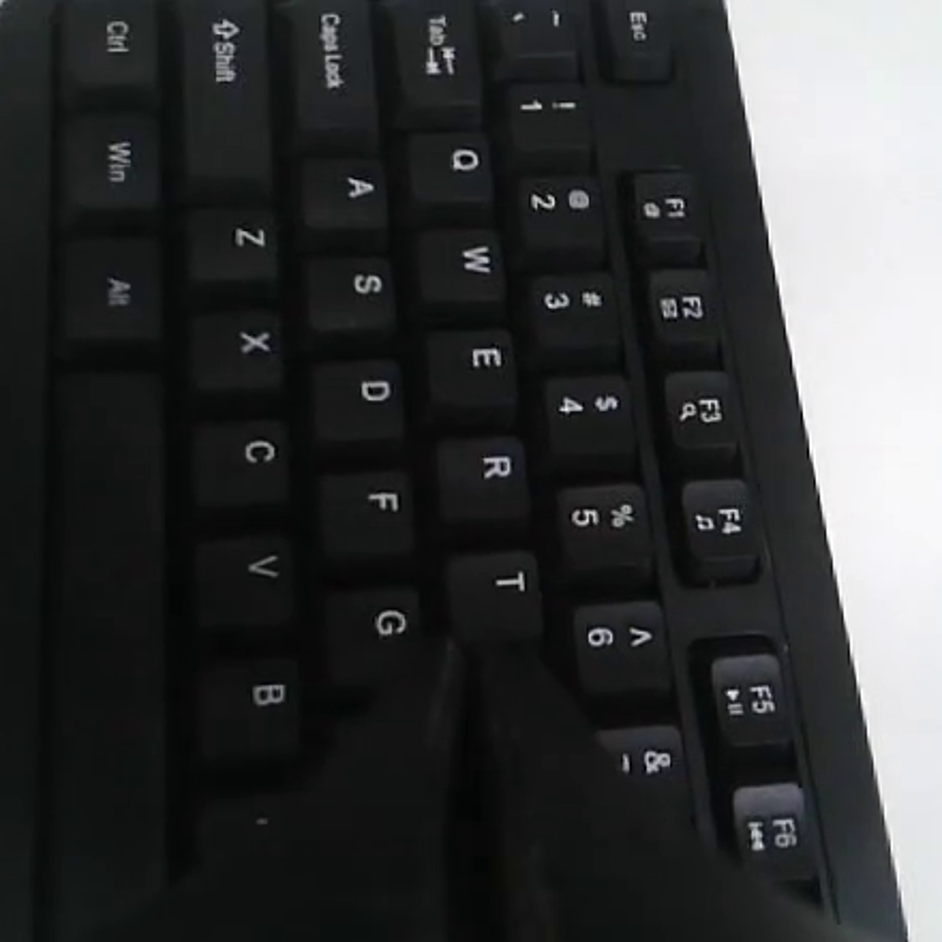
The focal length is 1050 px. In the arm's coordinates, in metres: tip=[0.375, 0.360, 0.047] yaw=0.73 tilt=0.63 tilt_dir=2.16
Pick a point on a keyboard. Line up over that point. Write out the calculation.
Keyboard: pixel (362, 330)
Spot straight below the gripper: (433, 764)
Offset right in the image ≈ -0.013 m
Offset up in the image ≈ 0.068 m
Image right, in the arm's axes = (cos(yaw), sin(yaw)) = (cos(0.73), sin(0.73)) = (0.745, 0.667)
Image up, in the arm's axes = (-sin(yaw), cos(yaw)) = (-0.667, 0.745)
Move = offset right × image right + offset up × image up = -0.013 × (0.745, 0.667) + 0.068 × (-0.667, 0.745) = (-0.055, 0.042) m
New position = tip + move = (0.375, 0.360) + (-0.055, 0.042) = (0.320, 0.402) m
Distance to move = √((-0.055)² + 0.042²) = 0.069 m
Already lined up (within 0.02 m)? 0.069 ≥ 0.02, so no
